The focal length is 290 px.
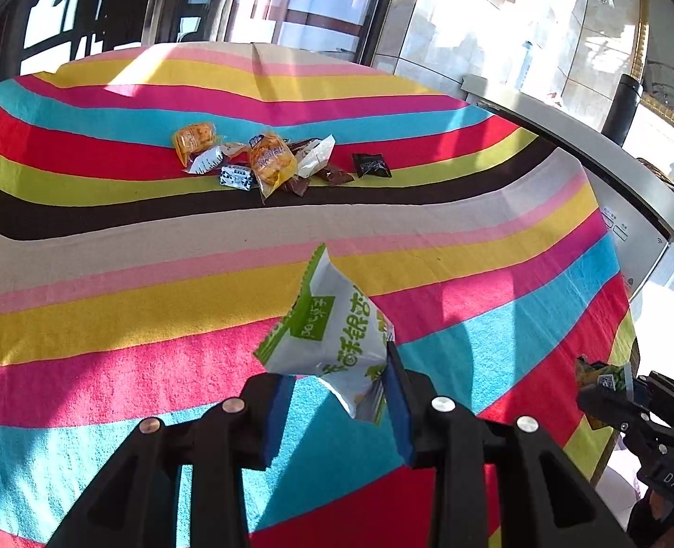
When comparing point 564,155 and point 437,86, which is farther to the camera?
point 437,86

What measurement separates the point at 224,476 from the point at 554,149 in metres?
0.58

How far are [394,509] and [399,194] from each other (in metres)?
0.34

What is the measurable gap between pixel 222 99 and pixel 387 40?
1.536 ft

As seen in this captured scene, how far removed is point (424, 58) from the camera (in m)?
0.53

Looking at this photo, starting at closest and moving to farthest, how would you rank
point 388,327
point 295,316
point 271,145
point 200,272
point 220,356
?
point 295,316 < point 388,327 < point 220,356 < point 200,272 < point 271,145

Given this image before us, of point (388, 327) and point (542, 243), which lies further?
point (542, 243)

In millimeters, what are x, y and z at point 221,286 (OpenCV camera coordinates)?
(-75, 8, 177)

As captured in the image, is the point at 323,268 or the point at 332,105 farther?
the point at 332,105

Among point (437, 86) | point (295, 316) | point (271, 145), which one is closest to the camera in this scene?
point (295, 316)

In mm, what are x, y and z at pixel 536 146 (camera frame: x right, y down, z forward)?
(362, -234, 394)

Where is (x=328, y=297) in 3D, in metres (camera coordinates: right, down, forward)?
(-0.003, 0.009, 0.107)

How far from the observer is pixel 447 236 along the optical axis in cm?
30.6

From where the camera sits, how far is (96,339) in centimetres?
12.0

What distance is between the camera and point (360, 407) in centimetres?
10.6

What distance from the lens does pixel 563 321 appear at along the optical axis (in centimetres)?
24.4

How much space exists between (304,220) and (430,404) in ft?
0.69

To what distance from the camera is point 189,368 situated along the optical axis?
0.13 meters

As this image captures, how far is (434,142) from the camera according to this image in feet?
1.48

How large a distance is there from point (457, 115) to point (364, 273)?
1.569 ft

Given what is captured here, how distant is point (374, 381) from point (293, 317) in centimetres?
4.1

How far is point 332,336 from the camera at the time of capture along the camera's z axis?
0.329 ft

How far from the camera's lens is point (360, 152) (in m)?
0.42
